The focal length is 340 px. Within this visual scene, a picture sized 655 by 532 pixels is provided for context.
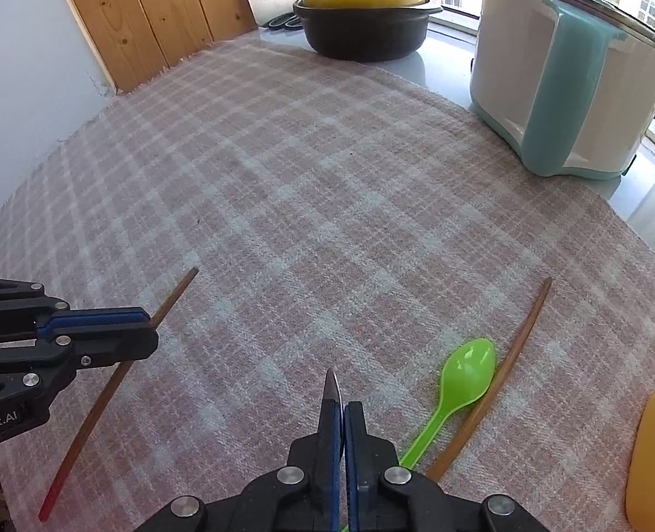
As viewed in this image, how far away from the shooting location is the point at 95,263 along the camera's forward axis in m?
0.230

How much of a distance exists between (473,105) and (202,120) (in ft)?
0.874

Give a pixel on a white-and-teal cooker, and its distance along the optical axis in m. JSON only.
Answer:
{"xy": [567, 79], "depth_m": 0.129}

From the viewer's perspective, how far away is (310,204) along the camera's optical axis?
8.77 inches

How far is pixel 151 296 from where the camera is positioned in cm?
20.2

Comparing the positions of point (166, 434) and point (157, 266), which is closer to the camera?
point (166, 434)

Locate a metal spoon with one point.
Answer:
[331,387]

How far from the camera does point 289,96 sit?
31.1cm

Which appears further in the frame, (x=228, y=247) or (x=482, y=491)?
(x=228, y=247)

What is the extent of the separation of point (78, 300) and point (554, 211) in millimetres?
365

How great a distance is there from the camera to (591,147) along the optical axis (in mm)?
183

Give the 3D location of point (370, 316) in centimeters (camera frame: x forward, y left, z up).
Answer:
(17.4, -2.3, -2.7)

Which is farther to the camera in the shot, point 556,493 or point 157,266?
point 157,266

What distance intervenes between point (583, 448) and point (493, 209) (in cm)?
15.8

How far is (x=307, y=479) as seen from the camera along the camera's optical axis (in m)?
0.070

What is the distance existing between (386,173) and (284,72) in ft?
0.736

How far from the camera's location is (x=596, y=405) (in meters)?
0.128

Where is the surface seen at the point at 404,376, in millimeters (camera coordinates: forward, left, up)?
(155, -38, -54)

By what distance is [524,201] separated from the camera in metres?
0.205
